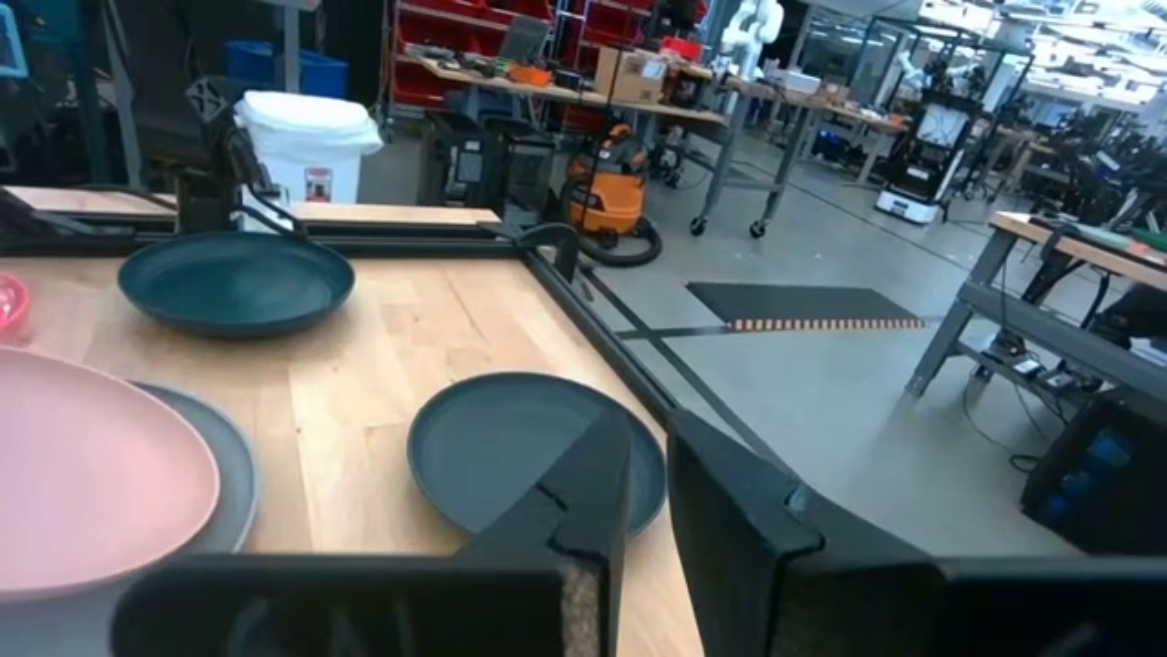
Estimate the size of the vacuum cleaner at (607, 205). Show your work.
Physical size ≈ 68.1 cm
Opposite edges: (597, 139), (617, 265)
Size in pixels = √((617 - 597)² + (265 - 139)²) = 128 px
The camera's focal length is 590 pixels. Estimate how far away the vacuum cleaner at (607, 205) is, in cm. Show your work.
Depth = focal length × physical size / size in pixels = 590 × 68.1 / 128 = 313.9 cm
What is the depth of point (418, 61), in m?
2.853
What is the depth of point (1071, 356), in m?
2.061
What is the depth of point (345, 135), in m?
2.157
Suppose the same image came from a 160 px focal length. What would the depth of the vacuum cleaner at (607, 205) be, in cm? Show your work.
Depth = focal length × physical size / size in pixels = 160 × 68.1 / 128 = 85.1 cm
